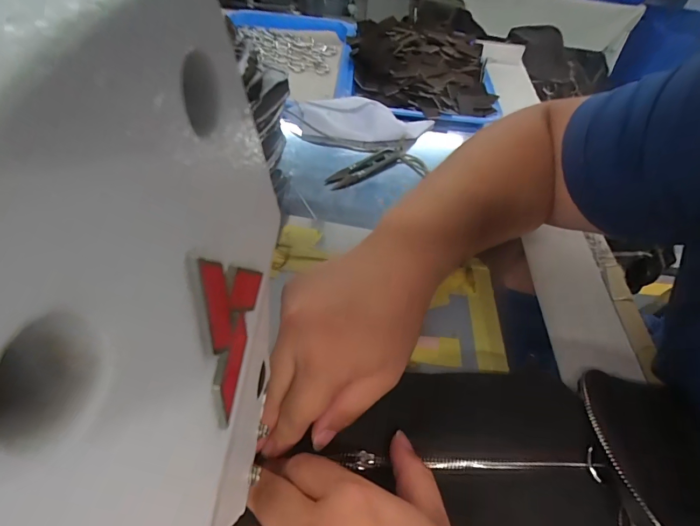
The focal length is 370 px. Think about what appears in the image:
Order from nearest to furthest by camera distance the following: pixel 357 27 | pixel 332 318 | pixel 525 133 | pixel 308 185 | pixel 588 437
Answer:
pixel 332 318
pixel 588 437
pixel 525 133
pixel 308 185
pixel 357 27

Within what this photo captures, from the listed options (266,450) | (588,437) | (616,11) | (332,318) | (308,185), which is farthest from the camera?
(616,11)

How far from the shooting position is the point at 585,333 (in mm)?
349

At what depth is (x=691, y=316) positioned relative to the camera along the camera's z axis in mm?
264

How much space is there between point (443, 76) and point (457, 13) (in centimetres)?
24.8

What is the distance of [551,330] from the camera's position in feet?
1.142

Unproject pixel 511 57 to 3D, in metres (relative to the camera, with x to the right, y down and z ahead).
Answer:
(0.291, -0.368, 0.668)

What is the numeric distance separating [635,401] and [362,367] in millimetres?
227

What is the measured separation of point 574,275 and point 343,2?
8.212ft

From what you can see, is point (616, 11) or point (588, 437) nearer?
point (588, 437)

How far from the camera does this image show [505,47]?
66.4 centimetres

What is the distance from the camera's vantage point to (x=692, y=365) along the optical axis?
257 mm

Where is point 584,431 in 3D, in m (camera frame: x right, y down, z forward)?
(0.169, 0.121, 0.268)

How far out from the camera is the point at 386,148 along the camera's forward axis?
45.4 cm

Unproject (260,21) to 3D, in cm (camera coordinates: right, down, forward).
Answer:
(-15.3, -41.0, 63.3)

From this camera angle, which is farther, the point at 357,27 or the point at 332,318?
the point at 357,27

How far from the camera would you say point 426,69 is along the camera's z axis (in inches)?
21.59

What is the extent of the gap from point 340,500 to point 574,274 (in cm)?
34.9

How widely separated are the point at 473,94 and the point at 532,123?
0.217 metres

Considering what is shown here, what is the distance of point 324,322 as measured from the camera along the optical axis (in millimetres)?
211

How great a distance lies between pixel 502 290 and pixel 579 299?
0.249 feet

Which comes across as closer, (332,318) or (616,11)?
(332,318)

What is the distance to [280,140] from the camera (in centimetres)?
40.3
